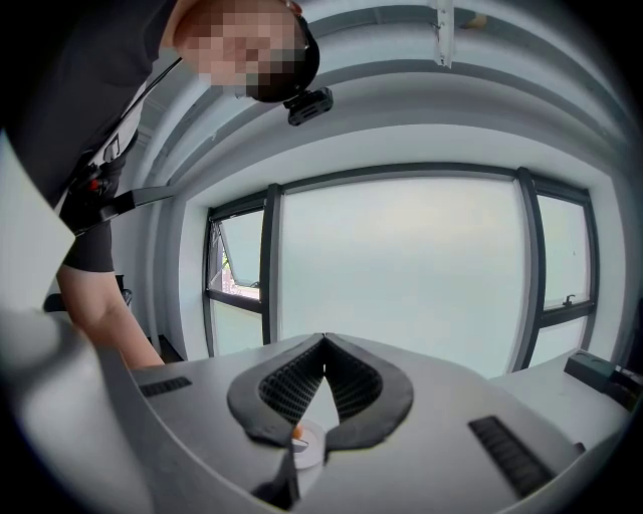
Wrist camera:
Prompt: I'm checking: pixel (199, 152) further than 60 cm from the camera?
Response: Yes.

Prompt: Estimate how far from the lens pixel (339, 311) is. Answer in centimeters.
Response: 85.9 cm.

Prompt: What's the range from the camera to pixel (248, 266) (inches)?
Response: 51.9 in.

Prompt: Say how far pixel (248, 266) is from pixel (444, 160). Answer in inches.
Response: 64.1 in.

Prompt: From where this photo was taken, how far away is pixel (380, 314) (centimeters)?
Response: 77.4 cm.

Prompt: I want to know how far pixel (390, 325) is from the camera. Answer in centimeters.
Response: 75.0 cm.

